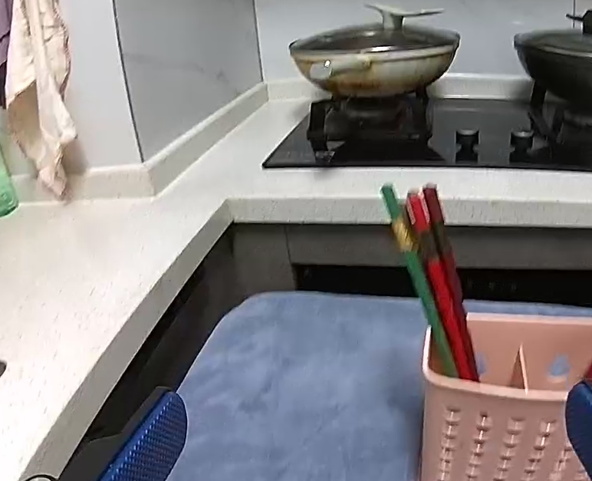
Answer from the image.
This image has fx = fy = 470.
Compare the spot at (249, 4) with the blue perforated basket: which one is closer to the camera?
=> no blue perforated basket in view
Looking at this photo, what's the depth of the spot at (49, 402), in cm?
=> 37.0
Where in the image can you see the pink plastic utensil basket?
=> (513, 442)
